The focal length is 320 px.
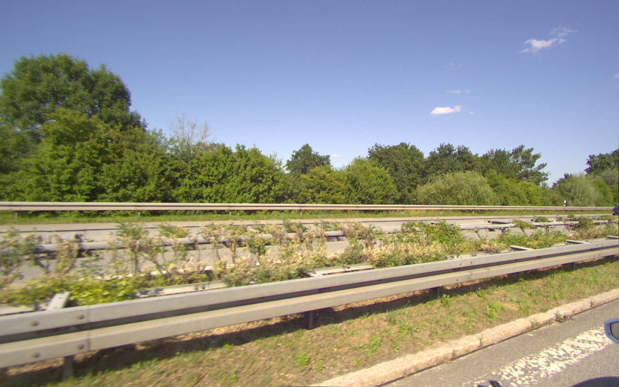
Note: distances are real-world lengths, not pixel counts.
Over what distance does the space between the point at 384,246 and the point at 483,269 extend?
1319mm

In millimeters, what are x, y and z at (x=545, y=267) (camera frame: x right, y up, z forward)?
(4407, -1292, 5978)

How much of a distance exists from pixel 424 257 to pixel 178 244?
9.63 feet

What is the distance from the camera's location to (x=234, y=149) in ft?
65.0

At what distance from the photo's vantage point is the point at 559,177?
171ft

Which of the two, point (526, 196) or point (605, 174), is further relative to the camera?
point (605, 174)

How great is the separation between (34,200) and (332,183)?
1608cm

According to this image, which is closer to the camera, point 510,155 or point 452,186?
point 452,186

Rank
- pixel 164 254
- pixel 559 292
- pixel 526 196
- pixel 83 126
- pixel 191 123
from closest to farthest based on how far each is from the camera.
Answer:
pixel 164 254 → pixel 559 292 → pixel 83 126 → pixel 191 123 → pixel 526 196

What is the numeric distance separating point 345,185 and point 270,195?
5.72 m

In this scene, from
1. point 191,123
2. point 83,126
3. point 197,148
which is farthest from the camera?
point 191,123

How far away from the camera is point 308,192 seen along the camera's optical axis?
2239 centimetres

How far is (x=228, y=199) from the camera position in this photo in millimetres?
18311

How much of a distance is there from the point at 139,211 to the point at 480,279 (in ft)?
49.8

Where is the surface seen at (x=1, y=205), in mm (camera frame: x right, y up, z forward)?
(-11192, -322, 11448)

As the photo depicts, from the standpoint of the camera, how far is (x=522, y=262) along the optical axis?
4.74 m

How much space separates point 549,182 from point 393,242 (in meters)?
61.9

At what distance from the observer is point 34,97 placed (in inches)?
883

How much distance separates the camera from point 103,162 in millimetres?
15791

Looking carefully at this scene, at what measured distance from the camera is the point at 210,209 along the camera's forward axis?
1845 cm

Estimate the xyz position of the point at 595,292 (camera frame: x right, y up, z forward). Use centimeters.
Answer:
(445, -145, 497)

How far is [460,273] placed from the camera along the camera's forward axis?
3971 mm

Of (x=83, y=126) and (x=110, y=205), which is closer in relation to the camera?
(x=110, y=205)
